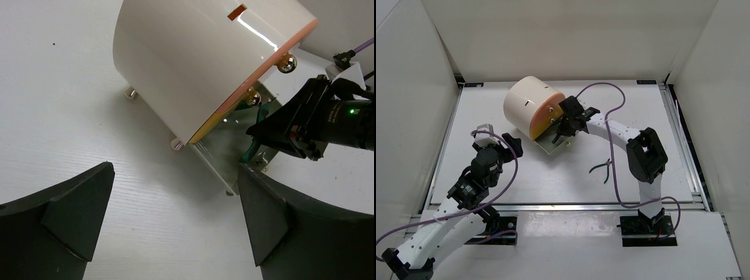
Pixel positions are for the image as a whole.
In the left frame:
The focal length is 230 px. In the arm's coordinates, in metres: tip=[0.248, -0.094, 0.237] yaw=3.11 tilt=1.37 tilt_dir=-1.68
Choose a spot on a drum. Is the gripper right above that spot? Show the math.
Drum: pixel (187, 63)
Where the gripper would land: (119, 217)
Offset right in the picture ≈ 0.021 m
Offset up in the picture ≈ 0.128 m
Picture right, in the arm's axes = (cos(yaw), sin(yaw)) = (cos(3.11), sin(3.11)) = (-1.000, 0.032)
Picture up, in the arm's axes = (-sin(yaw), cos(yaw)) = (-0.032, -1.000)
Move = offset right × picture right + offset up × picture up = 0.021 × (-1.000, 0.032) + 0.128 × (-0.032, -1.000) = (-0.025, -0.127) m
Target = tip + move = (0.248, -0.094) + (-0.025, -0.127) = (0.223, -0.221) m
Length of the move = √((-0.025)² + (-0.127)²) = 0.129 m
Lined up (within 0.02 m)? 0.129 ≥ 0.02, so no
